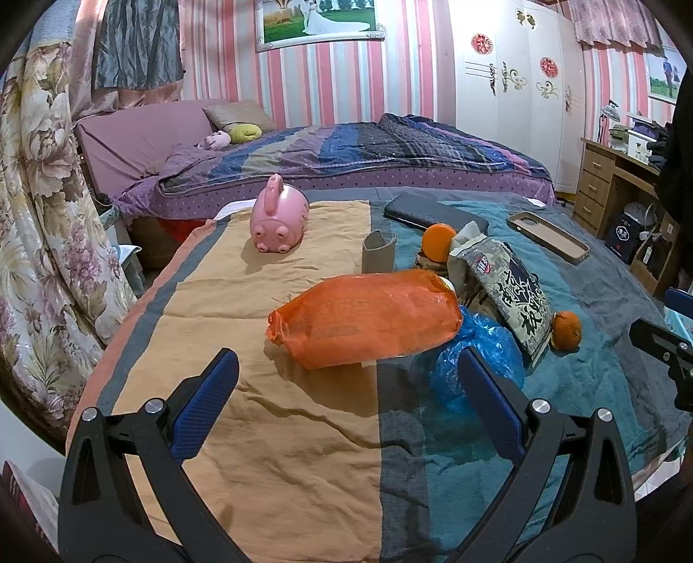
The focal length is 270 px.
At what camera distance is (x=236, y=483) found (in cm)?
11.9

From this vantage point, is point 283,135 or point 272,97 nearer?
point 283,135

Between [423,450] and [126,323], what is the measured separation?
318 mm

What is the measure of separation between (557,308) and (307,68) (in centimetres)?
293.9

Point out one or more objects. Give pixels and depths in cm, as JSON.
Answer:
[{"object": "crinkly orange plastic bag", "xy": [367, 318], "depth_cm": 17.6}]

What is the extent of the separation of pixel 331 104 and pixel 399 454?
114.58 inches

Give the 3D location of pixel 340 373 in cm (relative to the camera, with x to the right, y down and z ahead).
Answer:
(-0.4, 7.2, 18.8)

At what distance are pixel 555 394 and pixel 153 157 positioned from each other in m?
2.01

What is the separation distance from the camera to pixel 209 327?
230mm

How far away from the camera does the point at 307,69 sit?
213.0 centimetres

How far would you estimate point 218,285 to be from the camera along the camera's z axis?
0.919 ft

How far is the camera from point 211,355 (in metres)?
0.20

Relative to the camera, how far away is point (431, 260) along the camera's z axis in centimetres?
26.5

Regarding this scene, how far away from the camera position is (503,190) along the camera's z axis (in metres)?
0.86

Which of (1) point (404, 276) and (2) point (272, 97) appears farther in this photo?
(2) point (272, 97)

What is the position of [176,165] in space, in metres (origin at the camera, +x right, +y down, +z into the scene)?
(-0.811, -0.524, 1.010)

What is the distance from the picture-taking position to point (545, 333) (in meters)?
0.18

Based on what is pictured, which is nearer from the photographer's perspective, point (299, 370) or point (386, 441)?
point (386, 441)
